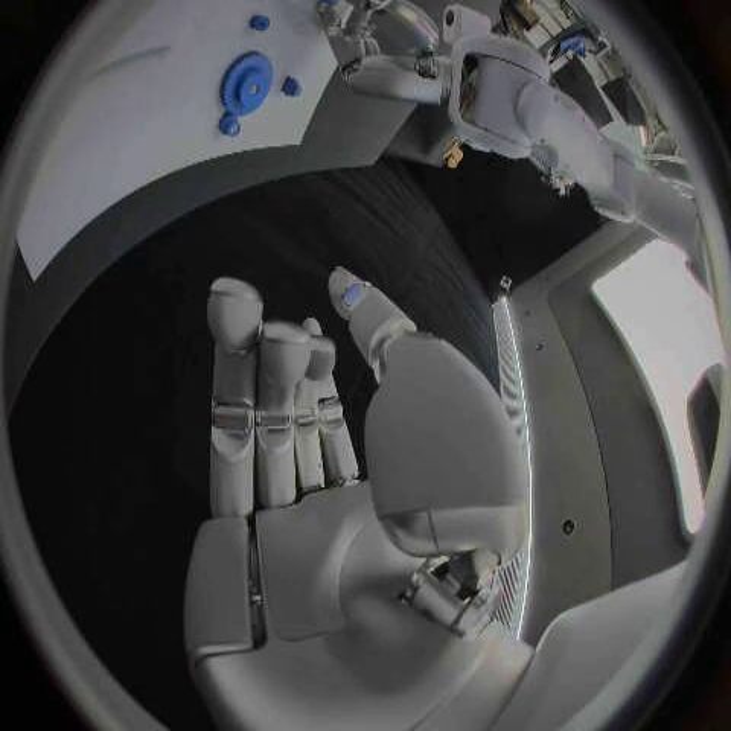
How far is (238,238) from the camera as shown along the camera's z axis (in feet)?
2.165

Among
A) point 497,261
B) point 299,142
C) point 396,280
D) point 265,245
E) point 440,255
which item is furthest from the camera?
point 497,261

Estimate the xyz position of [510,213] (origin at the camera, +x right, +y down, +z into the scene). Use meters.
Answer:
(1.887, -1.497, 1.879)

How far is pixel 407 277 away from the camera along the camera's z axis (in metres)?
1.259

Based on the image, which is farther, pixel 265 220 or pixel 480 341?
pixel 480 341

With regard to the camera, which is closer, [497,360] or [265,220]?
[265,220]

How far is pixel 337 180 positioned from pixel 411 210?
81.3 centimetres

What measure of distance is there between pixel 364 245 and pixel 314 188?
387 mm

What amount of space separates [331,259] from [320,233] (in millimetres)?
125

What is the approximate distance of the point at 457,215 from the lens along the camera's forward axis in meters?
2.126

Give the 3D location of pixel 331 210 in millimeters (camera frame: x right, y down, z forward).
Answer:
(-148, -662, 987)

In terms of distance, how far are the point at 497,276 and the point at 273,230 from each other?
2.853 metres

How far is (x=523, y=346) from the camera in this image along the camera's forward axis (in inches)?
73.33

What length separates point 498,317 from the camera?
7.740 feet

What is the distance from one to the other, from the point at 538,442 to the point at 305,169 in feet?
6.771

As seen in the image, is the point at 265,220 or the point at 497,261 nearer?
the point at 265,220

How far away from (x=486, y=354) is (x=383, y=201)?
1521 millimetres

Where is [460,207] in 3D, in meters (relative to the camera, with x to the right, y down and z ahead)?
(1.249, -1.538, 2.066)

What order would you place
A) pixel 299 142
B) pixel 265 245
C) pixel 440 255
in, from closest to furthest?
pixel 299 142 → pixel 265 245 → pixel 440 255

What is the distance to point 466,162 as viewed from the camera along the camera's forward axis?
1.742 metres

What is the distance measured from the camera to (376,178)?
54.55 inches

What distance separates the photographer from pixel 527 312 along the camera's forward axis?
2.004m

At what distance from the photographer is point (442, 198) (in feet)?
6.780
